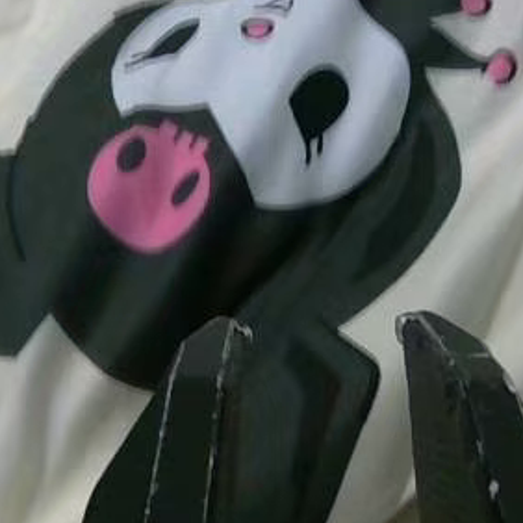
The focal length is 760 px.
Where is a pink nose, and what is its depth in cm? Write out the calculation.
Pixel: (149, 173)
Edge pixels: (122, 242), (177, 126)
Apparent size = sqrt((177 - 122)**2 + (242 - 126)**2) = 128 px
Actual size ~ 3.9 cm
Distance = focal length * actual size / apparent size = 760 * 3.9 / 128 = 23.2 cm
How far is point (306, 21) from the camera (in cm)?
23.5
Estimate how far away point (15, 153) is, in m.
0.234
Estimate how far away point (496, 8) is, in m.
0.231
